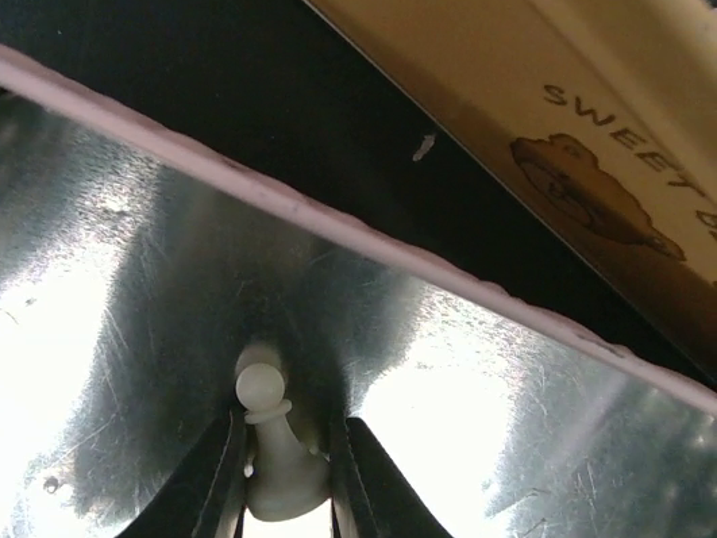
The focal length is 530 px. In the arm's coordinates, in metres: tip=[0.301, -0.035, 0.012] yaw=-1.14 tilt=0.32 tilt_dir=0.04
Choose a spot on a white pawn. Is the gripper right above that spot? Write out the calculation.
White pawn: pixel (286, 487)
Spot straight below the gripper: (290, 444)
Gap right in the image ≈ -0.001 m
Gap up in the image ≈ -0.004 m
Image right, in the arm's axes = (cos(yaw), sin(yaw)) = (cos(-1.14), sin(-1.14)) = (0.418, -0.909)
Image up, in the arm's axes = (-sin(yaw), cos(yaw)) = (0.909, 0.418)
Move = gap right × image right + gap up × image up = -0.001 × (0.418, -0.909) + (-0.004) × (0.909, 0.418) = (-0.004, -0.001) m
Goal = tip + move = (0.301, -0.035) + (-0.004, -0.001) = (0.297, -0.036) m
Length of the move = √((-0.004)² + (-0.001)²) = 0.004 m
Lined up (within 0.02 m)? 0.004 < 0.02, so yes
